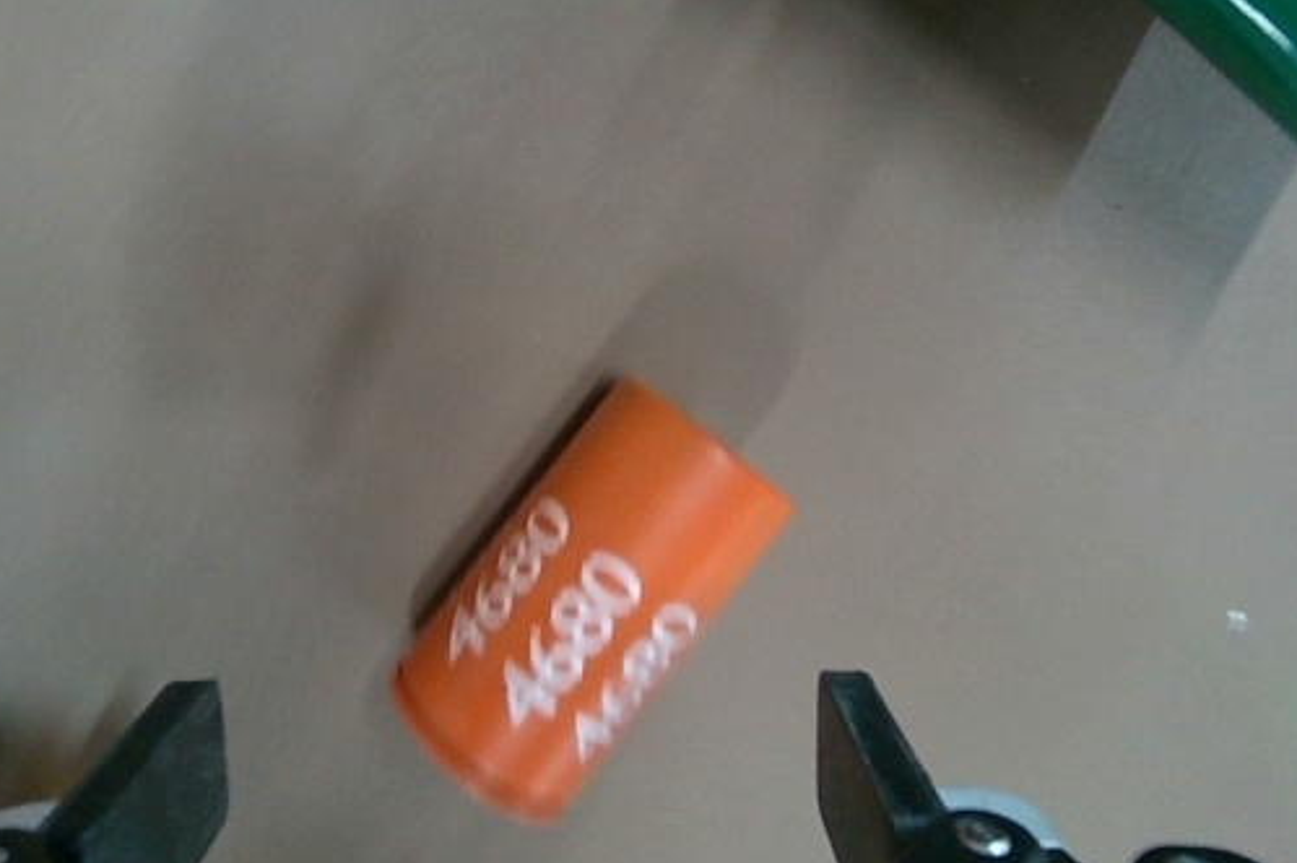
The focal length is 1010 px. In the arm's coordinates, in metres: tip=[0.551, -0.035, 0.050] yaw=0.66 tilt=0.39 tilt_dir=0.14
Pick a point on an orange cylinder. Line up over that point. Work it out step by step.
Orange cylinder: at (596, 632)
Going straight down, the gripper lands at: (479, 596)
Offset right in the picture ≈ 0.019 m
Offset up in the picture ≈ -0.005 m
Picture right, in the arm's axes = (cos(yaw), sin(yaw)) = (cos(0.66), sin(0.66)) = (0.790, 0.613)
Picture up, in the arm's axes = (-sin(yaw), cos(yaw)) = (-0.613, 0.790)
Move = offset right · picture right + offset up · picture up = 0.019 · (0.790, 0.613) + (-0.005) · (-0.613, 0.790) = (0.018, 0.008) m
New position = tip + move = (0.551, -0.035) + (0.018, 0.008) = (0.569, -0.027) m
Length of the move = √(0.018² + 0.008²) = 0.01970 m
Lined up before the move (within 0.02 m)? 0.01970 < 0.02, so yes
